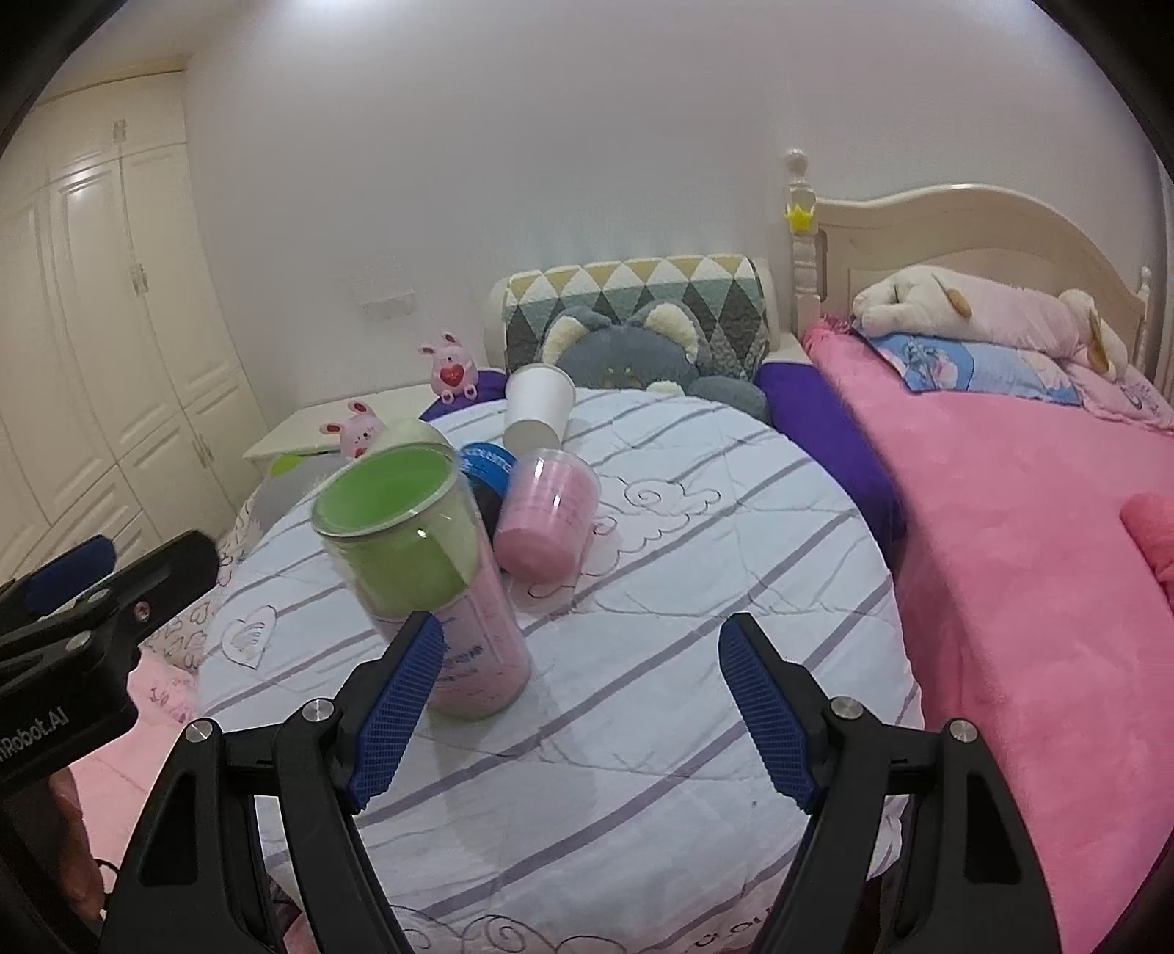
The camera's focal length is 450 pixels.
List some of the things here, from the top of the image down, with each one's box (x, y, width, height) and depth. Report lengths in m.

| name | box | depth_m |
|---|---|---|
| gray plush toy | [540, 301, 230, 123] | 0.920 |
| pink bunny toy | [419, 331, 59, 73] | 0.974 |
| white paper cup | [503, 363, 72, 94] | 0.410 |
| pink bunny toy | [320, 400, 66, 59] | 0.695 |
| green plastic cup | [311, 443, 169, 175] | 0.149 |
| pink plastic cup | [494, 449, 107, 134] | 0.275 |
| pink plastic cup | [429, 526, 102, 194] | 0.198 |

